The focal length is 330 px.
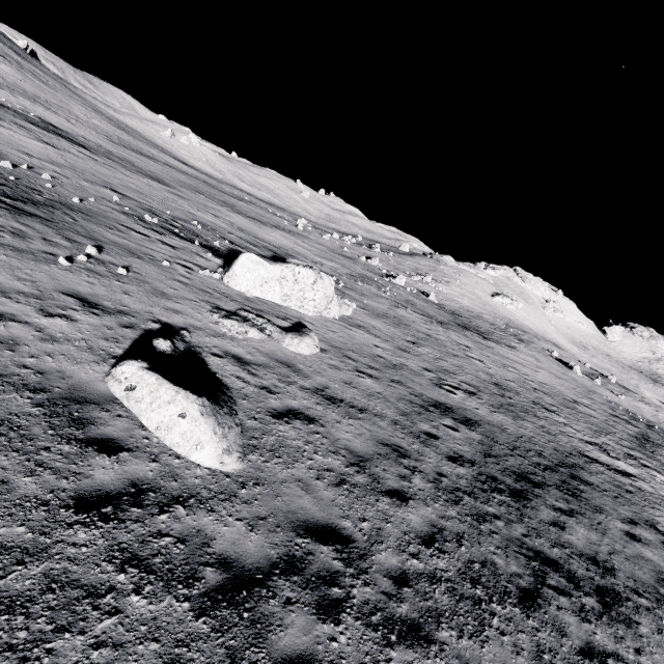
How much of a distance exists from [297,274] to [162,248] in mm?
6263

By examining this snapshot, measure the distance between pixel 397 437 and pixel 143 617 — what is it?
7.50 m

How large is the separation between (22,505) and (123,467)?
119cm

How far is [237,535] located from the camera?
193 inches

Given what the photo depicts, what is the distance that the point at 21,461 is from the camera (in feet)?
14.7

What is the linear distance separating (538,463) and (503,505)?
5602 mm

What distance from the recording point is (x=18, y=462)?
4.46m

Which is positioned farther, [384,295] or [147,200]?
[384,295]

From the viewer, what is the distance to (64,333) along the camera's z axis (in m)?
7.21

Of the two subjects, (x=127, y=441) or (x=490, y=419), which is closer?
(x=127, y=441)

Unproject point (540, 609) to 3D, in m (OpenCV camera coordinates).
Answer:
(3.95, 5.27, 6.31)

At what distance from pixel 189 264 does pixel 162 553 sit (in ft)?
42.8

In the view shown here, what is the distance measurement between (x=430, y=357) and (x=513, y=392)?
245 inches

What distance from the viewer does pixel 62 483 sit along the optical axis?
14.6 ft

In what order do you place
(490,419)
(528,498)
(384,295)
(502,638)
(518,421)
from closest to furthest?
(502,638) < (528,498) < (490,419) < (518,421) < (384,295)

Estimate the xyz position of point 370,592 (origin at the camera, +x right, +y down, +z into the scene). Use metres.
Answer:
(0.59, 3.97, 5.05)

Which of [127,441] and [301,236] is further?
[301,236]

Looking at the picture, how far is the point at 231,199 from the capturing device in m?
48.1

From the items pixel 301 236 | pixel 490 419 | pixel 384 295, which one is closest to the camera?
pixel 490 419

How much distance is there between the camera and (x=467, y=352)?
1083 inches

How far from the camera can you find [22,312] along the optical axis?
7.16 meters

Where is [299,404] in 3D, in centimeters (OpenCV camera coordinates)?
(-89, 196, 901)

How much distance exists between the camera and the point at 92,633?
331 centimetres
